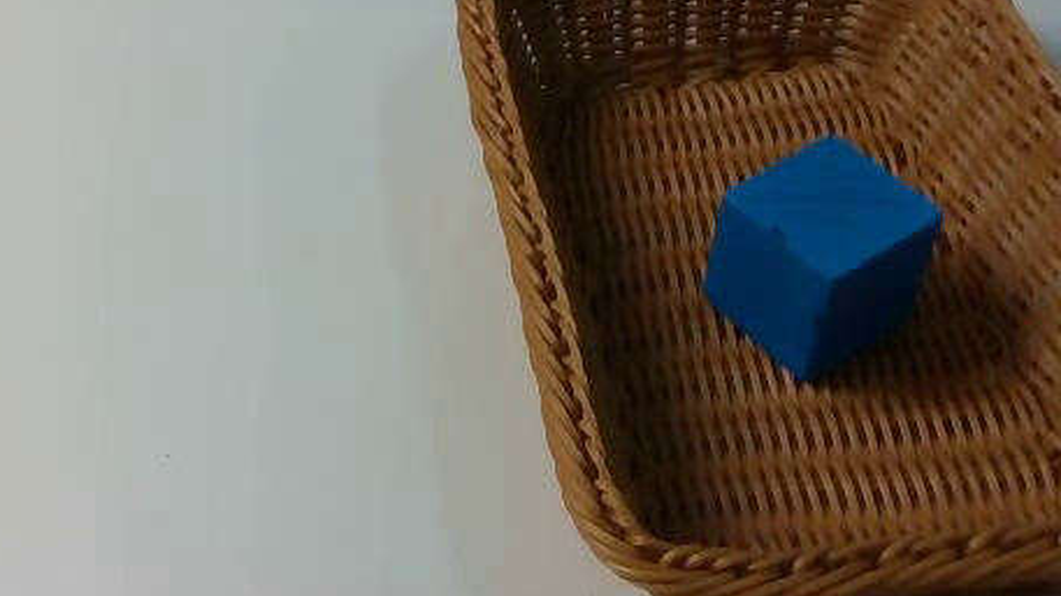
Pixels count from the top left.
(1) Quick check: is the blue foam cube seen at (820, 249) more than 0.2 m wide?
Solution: no
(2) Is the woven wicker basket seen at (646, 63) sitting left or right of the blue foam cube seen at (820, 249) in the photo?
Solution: left
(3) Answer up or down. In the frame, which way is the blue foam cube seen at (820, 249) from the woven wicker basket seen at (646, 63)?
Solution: down
